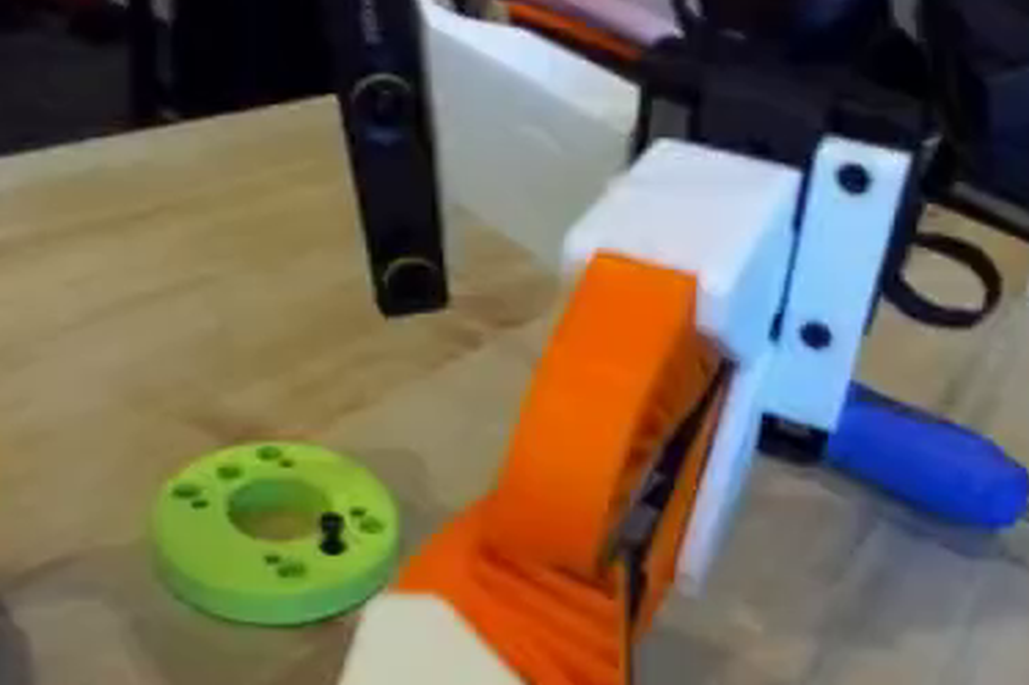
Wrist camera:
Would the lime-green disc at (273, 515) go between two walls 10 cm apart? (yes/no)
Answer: Yes.
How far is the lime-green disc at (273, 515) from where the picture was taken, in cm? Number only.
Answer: 39.3
